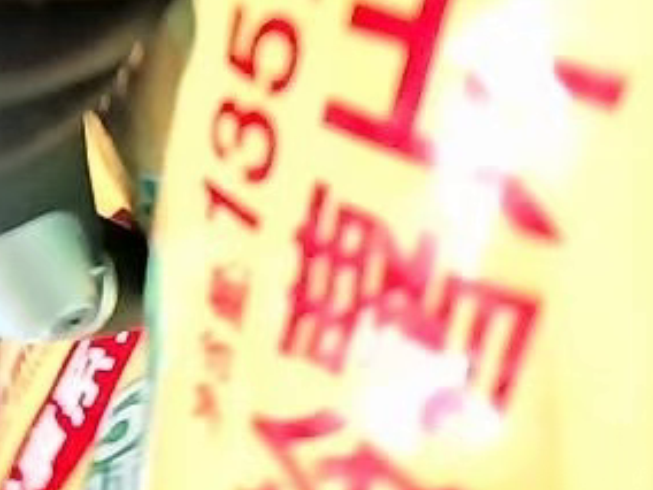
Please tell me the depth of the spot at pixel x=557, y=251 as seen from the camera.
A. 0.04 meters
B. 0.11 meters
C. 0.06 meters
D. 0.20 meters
C
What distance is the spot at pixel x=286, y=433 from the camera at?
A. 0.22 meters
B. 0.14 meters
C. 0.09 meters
C
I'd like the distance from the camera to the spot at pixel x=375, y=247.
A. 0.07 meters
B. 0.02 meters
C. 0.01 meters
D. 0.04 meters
A
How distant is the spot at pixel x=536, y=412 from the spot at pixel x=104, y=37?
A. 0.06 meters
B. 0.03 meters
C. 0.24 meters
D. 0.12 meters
A
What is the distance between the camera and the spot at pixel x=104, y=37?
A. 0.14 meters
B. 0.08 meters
B
